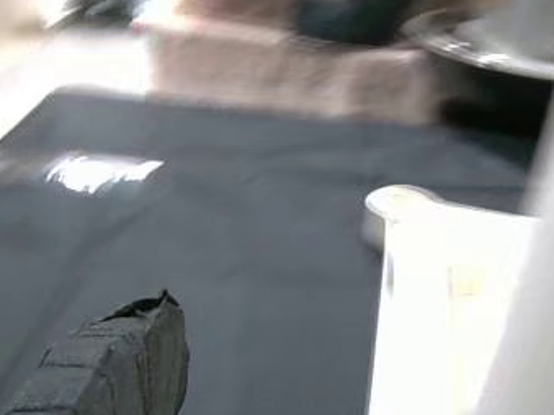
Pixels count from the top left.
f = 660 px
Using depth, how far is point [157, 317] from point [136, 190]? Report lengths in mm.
554
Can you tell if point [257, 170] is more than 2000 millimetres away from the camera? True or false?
False
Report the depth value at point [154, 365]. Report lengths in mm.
96
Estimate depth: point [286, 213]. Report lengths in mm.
620
